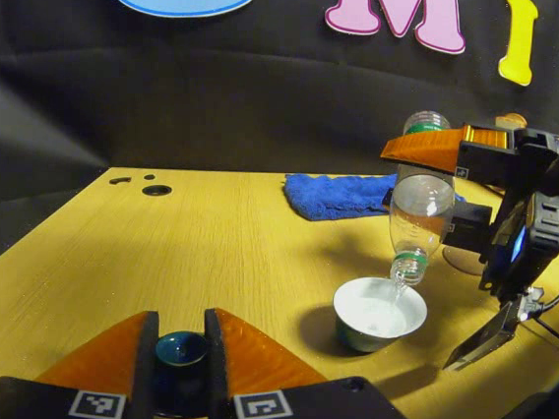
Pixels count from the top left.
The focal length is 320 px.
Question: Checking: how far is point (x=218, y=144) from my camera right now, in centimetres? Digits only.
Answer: 61.0

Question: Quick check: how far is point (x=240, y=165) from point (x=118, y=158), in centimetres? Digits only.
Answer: 26.4

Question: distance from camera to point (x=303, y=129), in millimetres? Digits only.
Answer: 616

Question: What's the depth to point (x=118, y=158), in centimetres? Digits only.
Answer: 59.4

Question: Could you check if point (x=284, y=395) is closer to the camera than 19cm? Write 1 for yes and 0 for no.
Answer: 1

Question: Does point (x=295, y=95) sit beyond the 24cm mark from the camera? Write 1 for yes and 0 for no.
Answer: 1

